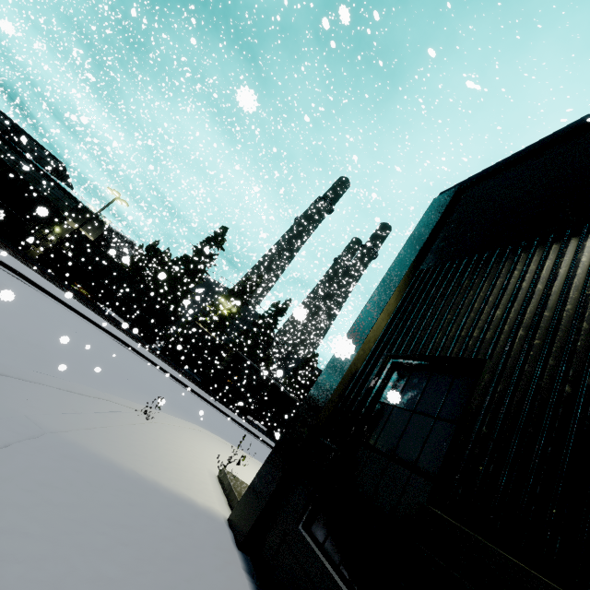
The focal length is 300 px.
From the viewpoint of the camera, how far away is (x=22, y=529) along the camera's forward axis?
1.91 metres

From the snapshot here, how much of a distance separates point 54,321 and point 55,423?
30.1 feet

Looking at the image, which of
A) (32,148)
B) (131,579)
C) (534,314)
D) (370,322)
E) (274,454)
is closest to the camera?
(131,579)

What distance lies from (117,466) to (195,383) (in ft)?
85.8

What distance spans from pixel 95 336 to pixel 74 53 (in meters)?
11.9

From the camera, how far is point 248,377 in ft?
101

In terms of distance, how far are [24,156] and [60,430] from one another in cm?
4233

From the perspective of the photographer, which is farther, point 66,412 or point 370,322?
point 370,322

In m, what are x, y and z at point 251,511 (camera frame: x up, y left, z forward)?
(-2.98, 0.60, 4.07)

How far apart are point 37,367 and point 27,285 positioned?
1110 centimetres

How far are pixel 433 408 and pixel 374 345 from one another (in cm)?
166

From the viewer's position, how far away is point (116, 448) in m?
3.95

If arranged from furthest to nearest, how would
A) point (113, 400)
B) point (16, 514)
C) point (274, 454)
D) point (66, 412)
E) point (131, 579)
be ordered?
point (113, 400) → point (274, 454) → point (66, 412) → point (131, 579) → point (16, 514)

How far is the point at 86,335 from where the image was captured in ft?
40.8

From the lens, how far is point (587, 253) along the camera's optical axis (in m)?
3.12

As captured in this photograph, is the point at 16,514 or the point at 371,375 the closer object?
the point at 16,514

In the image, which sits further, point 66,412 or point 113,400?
point 113,400

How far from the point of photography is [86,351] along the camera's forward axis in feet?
31.3

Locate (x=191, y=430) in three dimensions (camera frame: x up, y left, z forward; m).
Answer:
(-3.81, 2.90, 8.26)

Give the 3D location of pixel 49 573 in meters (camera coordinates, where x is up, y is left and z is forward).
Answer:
(-1.67, 1.47, 1.77)

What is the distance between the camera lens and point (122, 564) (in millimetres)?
2227

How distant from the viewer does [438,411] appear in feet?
11.0

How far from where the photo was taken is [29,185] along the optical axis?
22.1m
